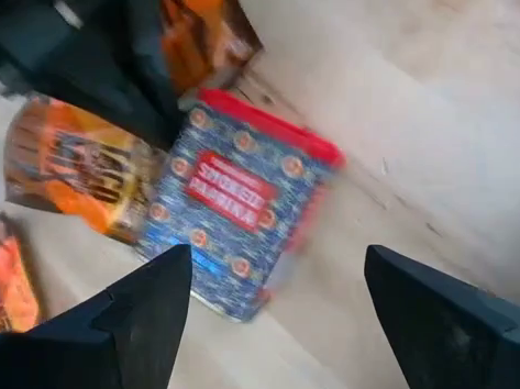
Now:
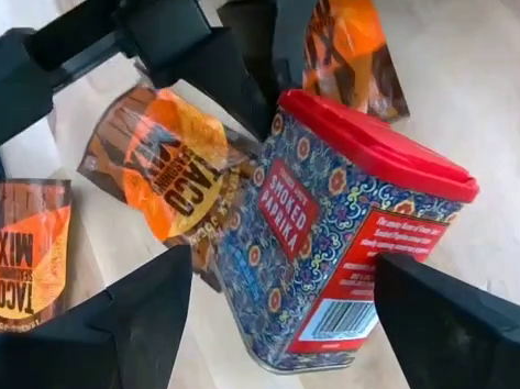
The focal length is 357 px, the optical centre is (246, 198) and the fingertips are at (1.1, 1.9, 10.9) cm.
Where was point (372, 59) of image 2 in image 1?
[220, 4]
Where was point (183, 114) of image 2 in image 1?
[78, 115]
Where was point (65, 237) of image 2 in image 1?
[20, 264]
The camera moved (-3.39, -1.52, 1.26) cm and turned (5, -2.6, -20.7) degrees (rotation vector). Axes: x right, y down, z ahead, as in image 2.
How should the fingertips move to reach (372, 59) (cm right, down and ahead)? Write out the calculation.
In image 1: (220, 4)
Lens distortion: small
With the camera's turn undone = (220, 4) rotated by (-5, 2.6, 20.7) degrees = (299, 48)
Shift in x = 299 - 372 = -73 px
Pixels from centre = 299 - 246 = 53 px
Depth = (focal length * move right - pixels from centre * move ahead) / shift = (357 * (-3.39) - 53 * 1.26) / (-73) = (-1210.23 - 66.78) / (-73) = -1277.01 / (-73) = 17.5 cm
Right of the camera = (x - centre x) * depth / focal length = (372 - 246) * 17.5 / 357 = 6.2 cm
Down from the camera = (y - centre y) * depth / focal length = (59 - 198) * 17.5 / 357 = -6.8 cm
Offset = (right, down, depth) - fingertips = (6.2, -6.8, 17.5) - (1.1, 1.9, 10.9) = (5.1, -8.7, 6.6) cm
Between the fingers? no
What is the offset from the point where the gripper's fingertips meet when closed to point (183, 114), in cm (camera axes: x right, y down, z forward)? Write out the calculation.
In image 1: (78, 115)
Lens distortion: small
With the camera's turn undone = (78, 115) rotated by (-5, 2.6, 20.7) degrees = (133, 99)
Shift in x = 133 - 183 = -50 px
Pixels from centre = 133 - 246 = -113 px
Depth = (focal length * move right - pixels from centre * move ahead) / shift = (357 * (-3.39) - (-113) * 1.26) / (-50) = (-1210.23 - (-142.38)) / (-50) = -1067.85 / (-50) = 21.4 cm
Right of the camera = (x - centre x) * depth / focal length = (183 - 246) * 21.4 / 357 = -3.8 cm
Down from the camera = (y - centre y) * depth / focal length = (114 - 198) * 21.4 / 357 = -5.0 cm
Offset = (right, down, depth) - fingertips = (-3.8, -5.0, 21.4) - (1.1, 1.9, 10.9) = (-4.9, -6.9, 10.5) cm
Between the fingers? no
